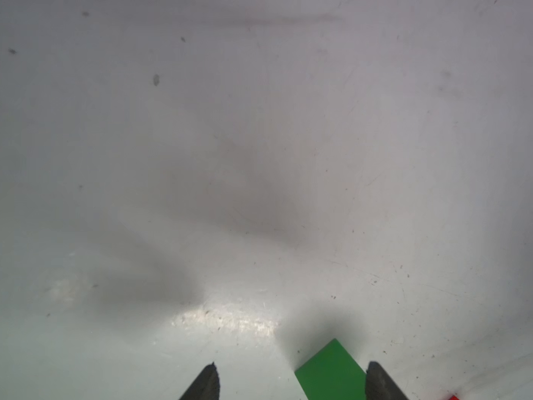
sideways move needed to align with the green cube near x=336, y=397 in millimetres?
right 16 millimetres
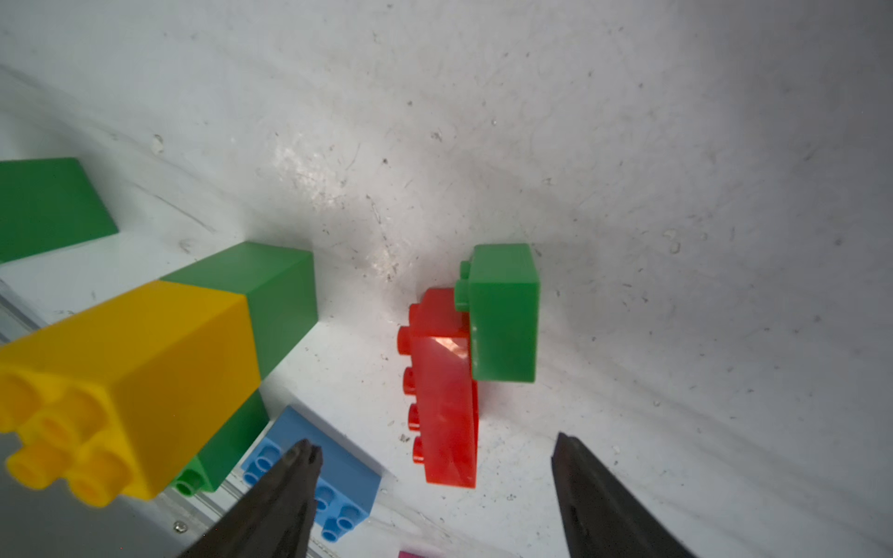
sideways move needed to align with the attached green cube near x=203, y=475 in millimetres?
left 99 millimetres
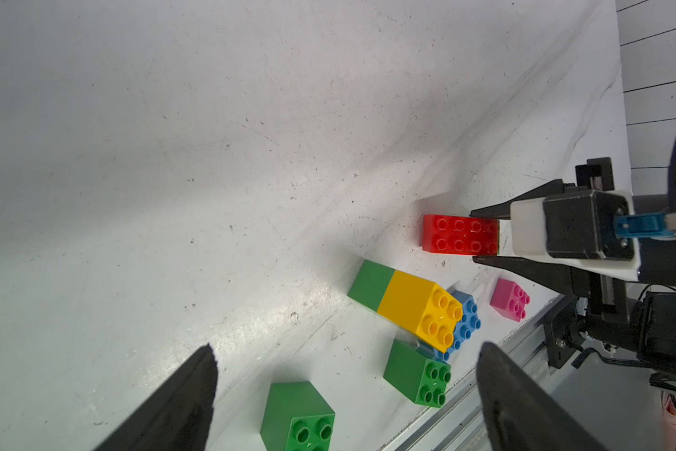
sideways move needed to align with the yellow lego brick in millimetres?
right 52 millimetres
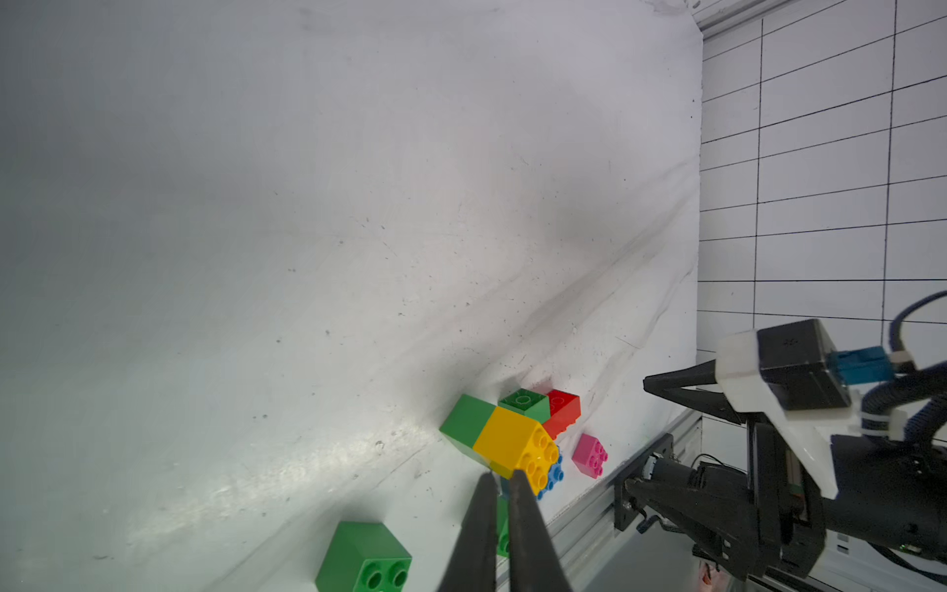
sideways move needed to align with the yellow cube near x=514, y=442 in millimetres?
right 16 millimetres
